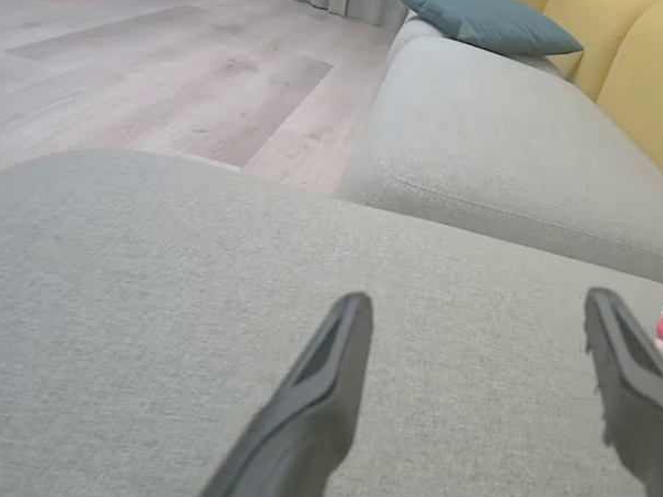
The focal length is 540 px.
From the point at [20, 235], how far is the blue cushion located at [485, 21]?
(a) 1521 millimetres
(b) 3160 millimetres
a
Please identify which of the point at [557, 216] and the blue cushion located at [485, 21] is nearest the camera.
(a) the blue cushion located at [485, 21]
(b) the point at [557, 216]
b
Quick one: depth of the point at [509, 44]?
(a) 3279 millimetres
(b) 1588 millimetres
b
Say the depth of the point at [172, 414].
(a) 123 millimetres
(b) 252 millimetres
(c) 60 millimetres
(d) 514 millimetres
b
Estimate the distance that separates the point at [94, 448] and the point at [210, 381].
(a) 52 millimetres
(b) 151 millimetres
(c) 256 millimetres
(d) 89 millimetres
a
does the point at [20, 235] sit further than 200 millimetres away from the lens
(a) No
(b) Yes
b
